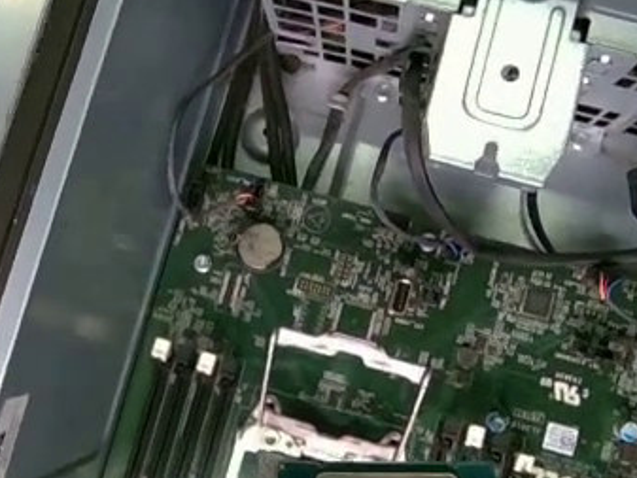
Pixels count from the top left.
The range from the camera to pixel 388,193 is 34.8 centimeters.
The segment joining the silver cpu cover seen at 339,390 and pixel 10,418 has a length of 14.7 centimeters.
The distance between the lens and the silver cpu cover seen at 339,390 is 32.8 centimeters.
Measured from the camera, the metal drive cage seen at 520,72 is 25.4 centimeters away.
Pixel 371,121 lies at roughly 35.3 centimeters from the camera.
